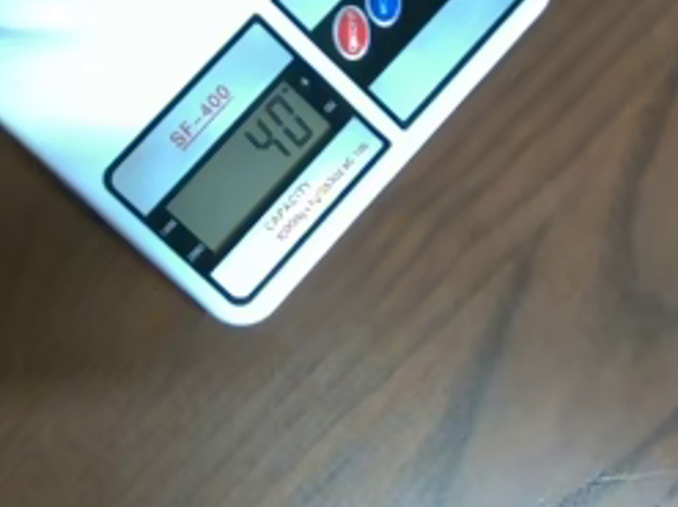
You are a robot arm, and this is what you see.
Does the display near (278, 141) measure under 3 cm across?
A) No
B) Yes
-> B)
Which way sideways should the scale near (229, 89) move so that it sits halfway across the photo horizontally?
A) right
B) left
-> A)
